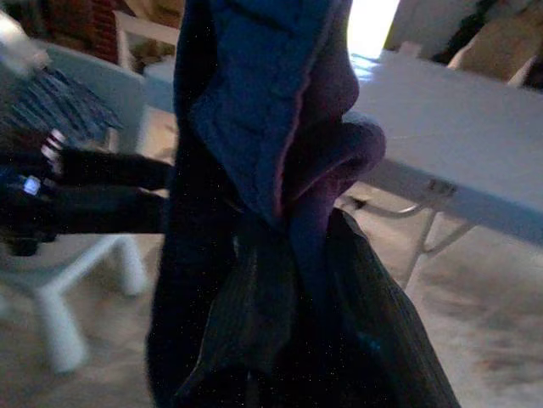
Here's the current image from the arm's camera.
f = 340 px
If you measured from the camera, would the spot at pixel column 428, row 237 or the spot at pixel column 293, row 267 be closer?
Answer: the spot at pixel column 293, row 267
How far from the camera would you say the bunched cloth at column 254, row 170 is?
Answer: about 2.8 inches
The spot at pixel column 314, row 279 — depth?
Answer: about 2.6 inches
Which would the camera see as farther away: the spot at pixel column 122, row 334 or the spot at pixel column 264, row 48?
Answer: the spot at pixel column 122, row 334
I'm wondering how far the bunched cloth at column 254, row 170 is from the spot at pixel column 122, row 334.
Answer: about 39.5 inches
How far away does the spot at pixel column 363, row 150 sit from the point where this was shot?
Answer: about 3.0 inches
